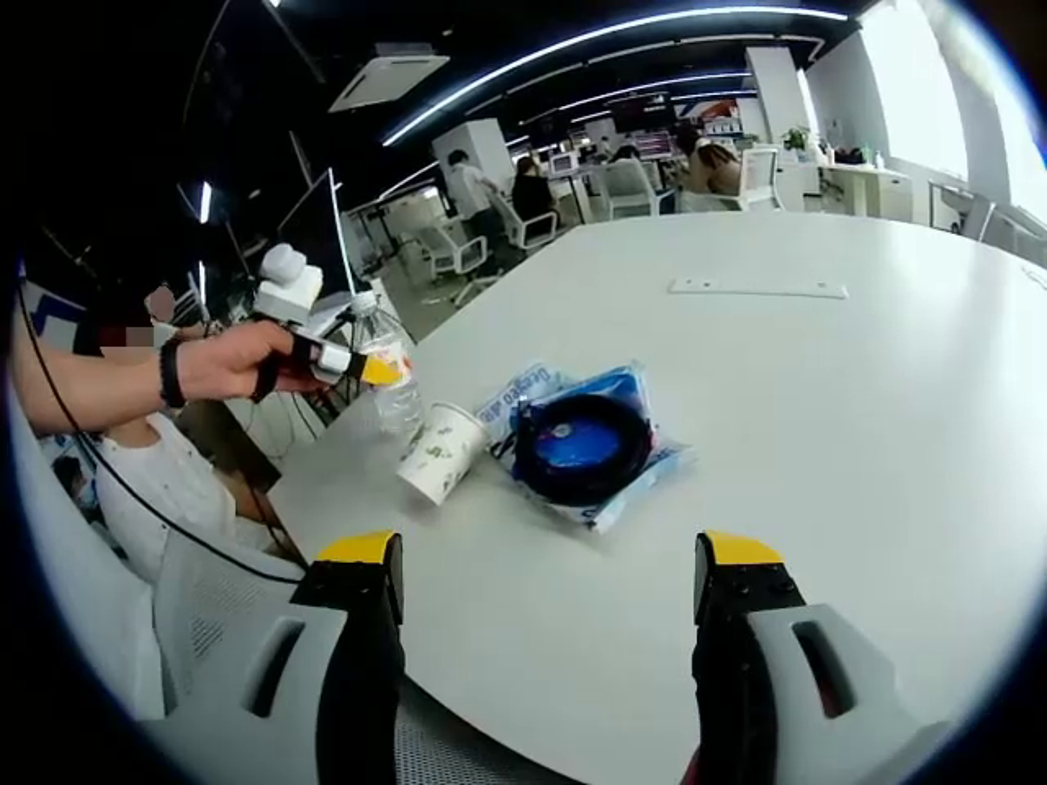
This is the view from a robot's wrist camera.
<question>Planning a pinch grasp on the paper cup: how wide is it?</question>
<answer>5.7 centimetres</answer>
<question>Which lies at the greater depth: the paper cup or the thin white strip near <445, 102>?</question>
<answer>The thin white strip</answer>
